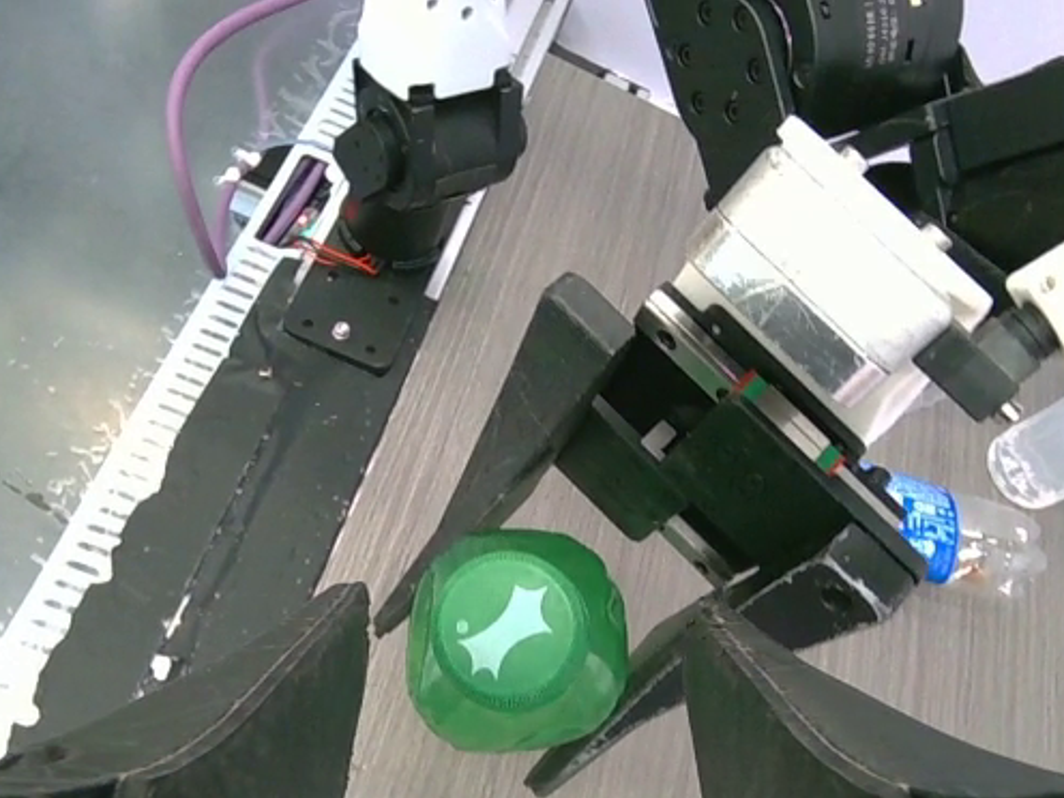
1. Between the claim that the small green cap @ [507, 618] is further left than the labelled bottle @ [979, 543] and the claim that the labelled bottle @ [979, 543] is further left than the small green cap @ [507, 618], which is correct, the second claim or the first claim?
The first claim
2. If the labelled bottle @ [979, 543] and the small green cap @ [507, 618] were lined up directly in front of the lens without changing how far each is from it, which would stay fully visible, the labelled bottle @ [979, 543] or the small green cap @ [507, 618]?
The small green cap
3. After exchanging the positions of the small green cap @ [507, 618] and the labelled bottle @ [979, 543], would the camera see the labelled bottle @ [979, 543] as the more distant of the two?
No
4. If you sort the labelled bottle @ [979, 543] and the small green cap @ [507, 618] by x ascending, which is at index 0, the labelled bottle @ [979, 543] or the small green cap @ [507, 618]?
The small green cap
